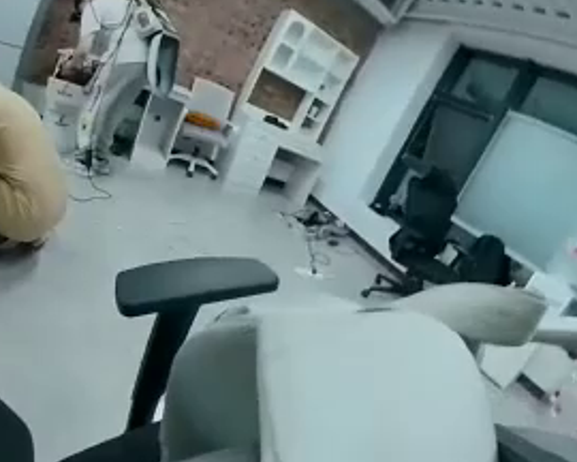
Question: Would you say the spot at pixel <330, 170> is behind the spot at pixel <535, 13>, depth-wise, from the camera's view?
Answer: yes

Question: Would you say the spot at pixel <539, 356> is behind the spot at pixel <328, 110>, depth-wise, from the camera's view?
Answer: no

Question: Would you say the spot at pixel <180, 298> is behind the spot at pixel <368, 234>, depth-wise, from the camera's view?
Answer: no

Question: how far away is the spot at pixel <330, 54> from the camera in this shot
Report lengths in feet.
Answer: 12.3

Question: Kindly provide the distance between the spot at pixel <328, 110> and the spot at pixel <330, 54>. Report lengths in feet.
Answer: 2.3

Question: Tell me how far it is between the spot at pixel <368, 234> and the spot at pixel <539, 356>. Report lengths in feet.
Answer: 7.3

Question: Find the distance between the spot at pixel <330, 170> and the spot at pixel <180, 298>. Report lengths in feet.
Answer: 13.2

